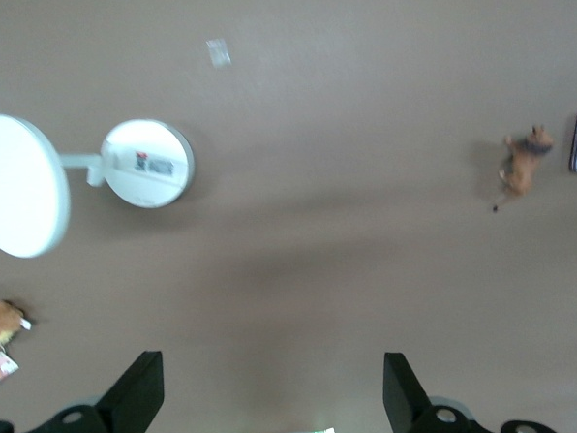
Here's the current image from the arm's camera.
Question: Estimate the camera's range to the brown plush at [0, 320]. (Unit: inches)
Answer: Approx. 22.5 inches

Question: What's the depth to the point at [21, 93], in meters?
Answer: Approx. 0.522 meters

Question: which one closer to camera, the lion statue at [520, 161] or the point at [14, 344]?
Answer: The lion statue at [520, 161]

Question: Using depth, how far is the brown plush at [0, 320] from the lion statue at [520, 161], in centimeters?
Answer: Approx. 80.1 centimeters

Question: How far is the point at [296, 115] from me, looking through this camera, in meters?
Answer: Approx. 0.531 meters

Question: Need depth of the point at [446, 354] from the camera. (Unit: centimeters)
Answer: Approx. 62.8 centimeters

